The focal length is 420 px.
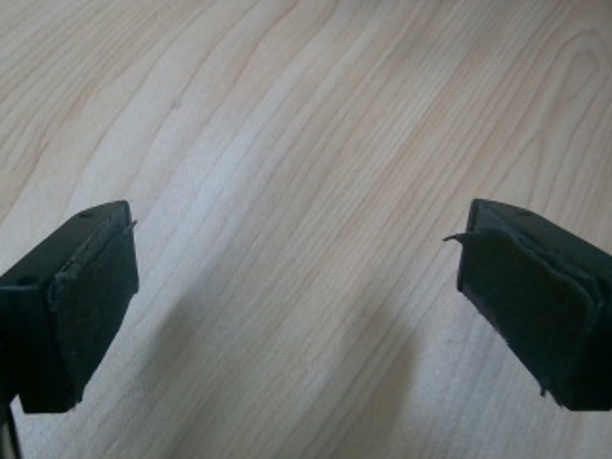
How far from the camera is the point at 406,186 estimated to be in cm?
13.9

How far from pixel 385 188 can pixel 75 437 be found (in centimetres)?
11.2

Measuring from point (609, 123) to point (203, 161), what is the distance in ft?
0.482

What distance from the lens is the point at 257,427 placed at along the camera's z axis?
0.102 m

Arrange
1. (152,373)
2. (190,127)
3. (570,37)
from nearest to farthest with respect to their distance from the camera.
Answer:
(152,373), (190,127), (570,37)

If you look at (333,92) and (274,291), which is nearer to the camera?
(274,291)

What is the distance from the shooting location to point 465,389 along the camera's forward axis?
4.45 inches

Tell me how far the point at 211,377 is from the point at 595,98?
171 mm

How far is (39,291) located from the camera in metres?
0.058

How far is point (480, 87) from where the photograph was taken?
0.162m

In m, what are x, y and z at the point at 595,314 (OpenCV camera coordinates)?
(0.045, 0.013, 0.068)

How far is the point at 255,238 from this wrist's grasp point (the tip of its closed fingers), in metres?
0.019

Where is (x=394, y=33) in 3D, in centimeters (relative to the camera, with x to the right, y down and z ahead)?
(3.5, -7.9, 17.0)

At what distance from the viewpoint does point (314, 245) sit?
12.6 centimetres

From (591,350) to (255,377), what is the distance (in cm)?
7.2

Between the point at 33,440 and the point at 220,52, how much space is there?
13.9cm

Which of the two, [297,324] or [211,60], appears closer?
[297,324]

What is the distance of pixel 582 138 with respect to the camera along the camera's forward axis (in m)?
0.156

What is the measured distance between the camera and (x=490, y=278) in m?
0.094

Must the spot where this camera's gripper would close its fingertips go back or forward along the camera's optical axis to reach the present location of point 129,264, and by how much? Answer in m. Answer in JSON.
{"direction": "back", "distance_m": 0.023}

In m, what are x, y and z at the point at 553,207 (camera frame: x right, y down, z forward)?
(0.080, -0.007, 0.142)

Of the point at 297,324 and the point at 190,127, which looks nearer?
the point at 297,324

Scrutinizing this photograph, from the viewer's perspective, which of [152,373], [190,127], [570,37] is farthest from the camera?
[570,37]

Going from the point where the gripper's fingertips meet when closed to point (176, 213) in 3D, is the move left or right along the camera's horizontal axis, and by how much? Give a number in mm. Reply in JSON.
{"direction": "left", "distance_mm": 39}

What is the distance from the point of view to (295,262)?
4.83 inches

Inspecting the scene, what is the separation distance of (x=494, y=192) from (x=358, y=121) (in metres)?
0.051

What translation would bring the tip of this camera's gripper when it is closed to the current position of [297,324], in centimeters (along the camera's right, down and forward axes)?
(-0.2, 2.4, 0.3)
